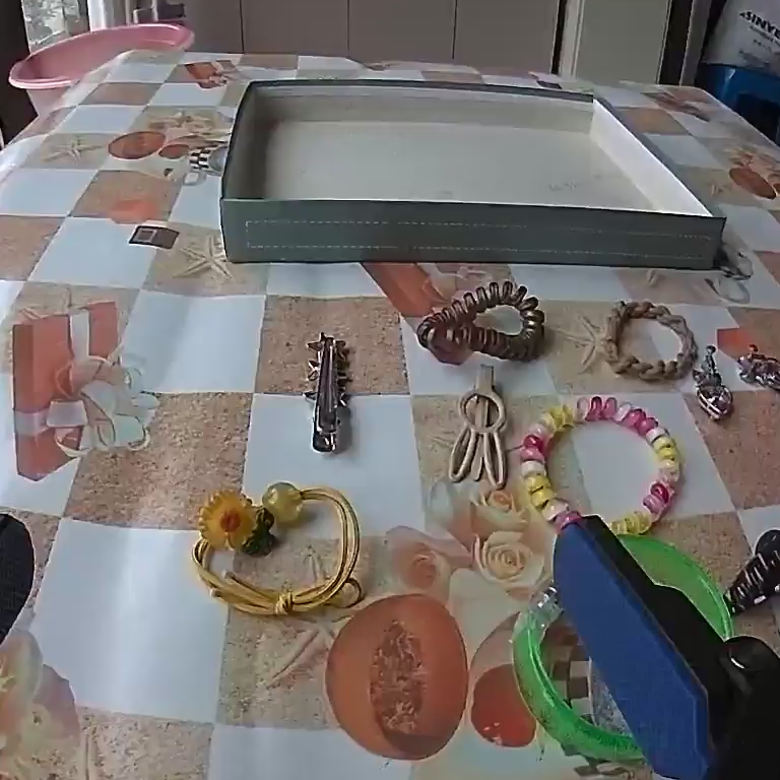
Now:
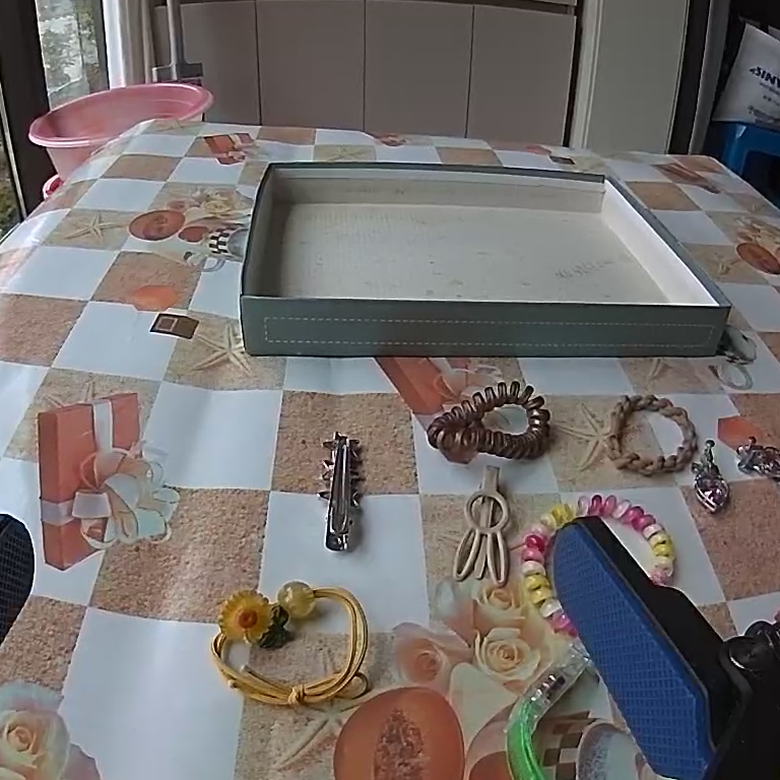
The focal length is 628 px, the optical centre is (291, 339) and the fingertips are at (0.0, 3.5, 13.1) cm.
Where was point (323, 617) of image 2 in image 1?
[311, 521]
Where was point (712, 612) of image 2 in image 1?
[722, 528]
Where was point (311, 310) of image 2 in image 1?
[294, 212]
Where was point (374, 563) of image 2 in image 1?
[364, 463]
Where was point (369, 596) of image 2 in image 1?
[360, 497]
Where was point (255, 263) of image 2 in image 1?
[236, 171]
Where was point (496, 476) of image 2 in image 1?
[490, 376]
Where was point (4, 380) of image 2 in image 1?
out of view
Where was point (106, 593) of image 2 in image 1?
[81, 503]
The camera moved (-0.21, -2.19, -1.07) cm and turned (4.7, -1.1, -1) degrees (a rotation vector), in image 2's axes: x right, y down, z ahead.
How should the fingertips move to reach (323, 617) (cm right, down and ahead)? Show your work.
Match in image 1: (311, 521)
Lens distortion: too large to triangulate
Depth: about 21.1 cm
Right of the camera: about 1.2 cm
Down from the camera: about 10.0 cm
From the fingertips = (right, down, depth) - fingertips = (1.2, 10.0, 21.1) - (0.0, 3.5, 13.1) = (1.2, 6.5, 8.0) cm
Would closing now pinch that exact spot? no
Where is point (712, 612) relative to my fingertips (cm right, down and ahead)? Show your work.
Match in image 1: (722, 528)
Lens distortion: too large to triangulate
Depth: about 19.1 cm
Right of the camera: about 16.7 cm
Down from the camera: about 10.9 cm
From the fingertips = (right, down, depth) - fingertips = (16.7, 10.9, 19.1) - (0.0, 3.5, 13.1) = (16.7, 7.4, 6.0) cm
Would closing now pinch that exact spot? no
